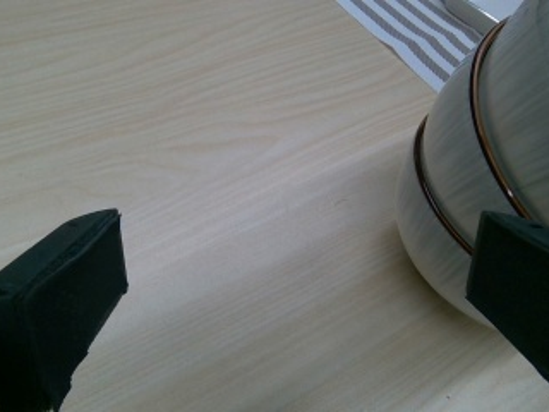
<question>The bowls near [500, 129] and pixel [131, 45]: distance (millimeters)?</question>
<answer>around 261 mm</answer>
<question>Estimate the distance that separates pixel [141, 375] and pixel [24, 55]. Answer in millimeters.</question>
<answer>around 239 mm</answer>
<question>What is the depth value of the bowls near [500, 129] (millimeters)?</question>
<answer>around 109 mm</answer>
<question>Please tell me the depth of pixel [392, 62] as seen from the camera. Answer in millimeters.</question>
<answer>around 302 mm</answer>
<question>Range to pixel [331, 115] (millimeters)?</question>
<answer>around 257 mm</answer>
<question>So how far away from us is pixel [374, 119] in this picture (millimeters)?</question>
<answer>around 260 mm</answer>
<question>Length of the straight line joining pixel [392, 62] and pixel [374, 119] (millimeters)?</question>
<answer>around 74 mm</answer>
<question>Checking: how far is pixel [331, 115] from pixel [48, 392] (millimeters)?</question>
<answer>around 231 mm</answer>
